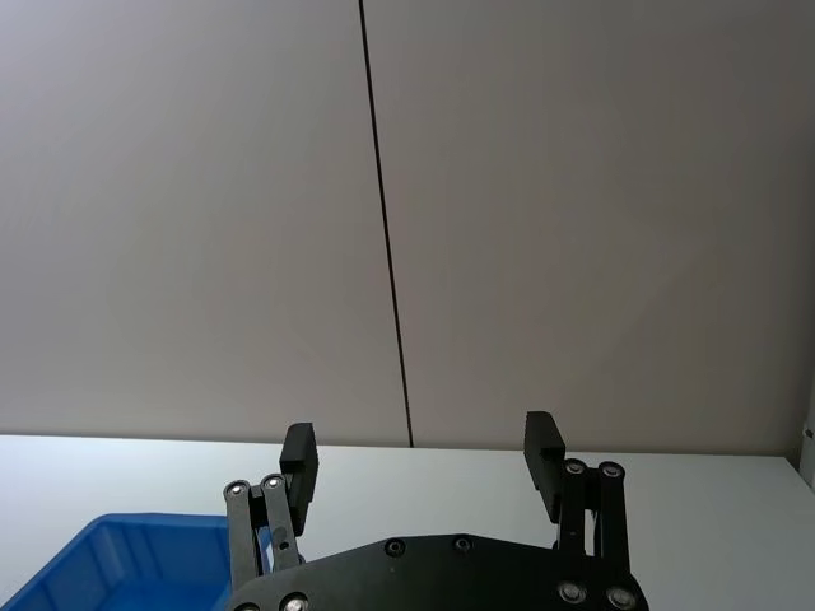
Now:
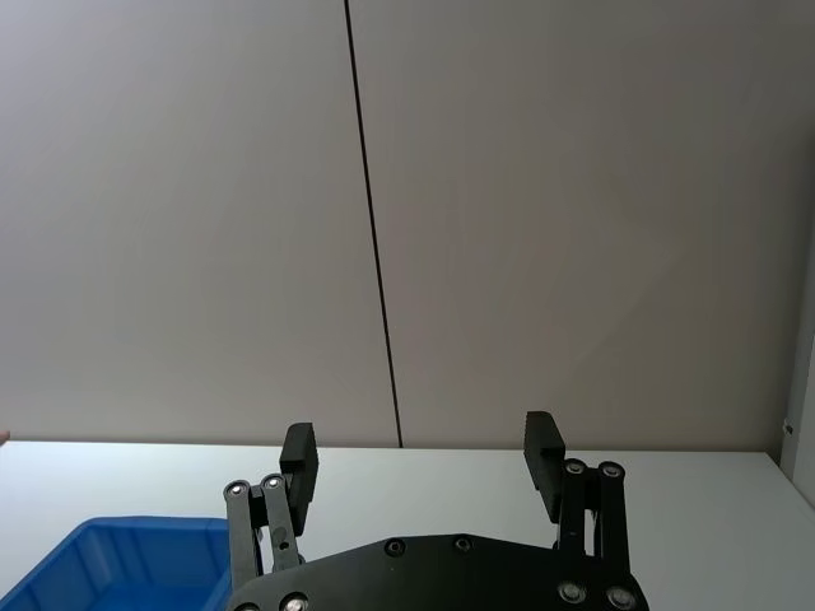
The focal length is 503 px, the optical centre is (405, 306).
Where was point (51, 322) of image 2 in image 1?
[64, 319]
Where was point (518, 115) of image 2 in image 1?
[532, 113]
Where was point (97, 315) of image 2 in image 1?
[109, 312]
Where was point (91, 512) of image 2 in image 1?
[101, 508]
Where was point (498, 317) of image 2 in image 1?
[510, 317]
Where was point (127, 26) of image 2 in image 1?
[141, 24]
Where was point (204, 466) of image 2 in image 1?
[214, 463]
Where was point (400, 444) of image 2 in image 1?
[410, 444]
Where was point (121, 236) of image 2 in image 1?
[133, 233]
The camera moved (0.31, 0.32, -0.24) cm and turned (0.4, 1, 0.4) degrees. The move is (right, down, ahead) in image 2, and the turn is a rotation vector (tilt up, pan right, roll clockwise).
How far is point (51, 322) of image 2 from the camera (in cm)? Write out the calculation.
In image 1: (64, 319)
Lens distortion: small
Corrected for the turn = (64, 319) rotated by (-0.4, -1, -0.4) degrees = (51, 325)
Disparity in y = 325 - 322 = 3 px, too small to triangulate
Depth by eye ≈ 68.8 cm
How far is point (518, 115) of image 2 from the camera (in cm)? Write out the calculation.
In image 1: (532, 113)
Lens distortion: small
Corrected for the turn = (532, 113) rotated by (-0.4, -1, -0.4) degrees = (521, 117)
Disparity in x = 521 - 518 = 3 px, too small to triangulate
Depth by eye ≈ 49.4 cm
